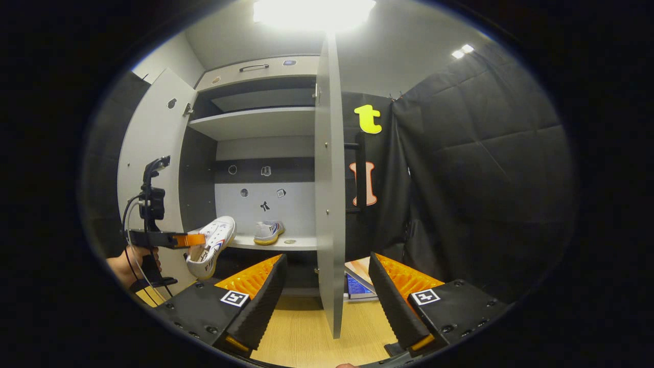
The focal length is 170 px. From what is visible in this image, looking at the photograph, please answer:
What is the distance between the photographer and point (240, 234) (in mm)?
495

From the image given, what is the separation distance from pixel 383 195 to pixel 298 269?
2.437 feet

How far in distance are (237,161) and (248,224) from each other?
330 millimetres

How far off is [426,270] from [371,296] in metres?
0.58

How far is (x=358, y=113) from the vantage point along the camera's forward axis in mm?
1052

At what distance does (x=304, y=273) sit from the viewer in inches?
21.44

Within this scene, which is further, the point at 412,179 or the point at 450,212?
the point at 412,179

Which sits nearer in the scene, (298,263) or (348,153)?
(298,263)

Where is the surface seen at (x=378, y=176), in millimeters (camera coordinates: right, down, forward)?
(336, -85, 1037)

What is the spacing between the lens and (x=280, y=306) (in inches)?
17.34

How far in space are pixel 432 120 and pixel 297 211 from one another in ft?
2.96

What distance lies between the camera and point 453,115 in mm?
545

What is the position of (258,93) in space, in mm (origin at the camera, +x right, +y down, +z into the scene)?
(-267, -415, 498)

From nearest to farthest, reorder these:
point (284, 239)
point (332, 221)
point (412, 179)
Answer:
point (332, 221) < point (284, 239) < point (412, 179)

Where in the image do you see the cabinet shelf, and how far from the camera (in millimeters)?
[301, 244], 456 millimeters

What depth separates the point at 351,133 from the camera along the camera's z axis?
3.369 ft

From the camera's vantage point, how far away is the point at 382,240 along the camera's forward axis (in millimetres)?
1025

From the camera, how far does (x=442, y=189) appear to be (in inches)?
28.58
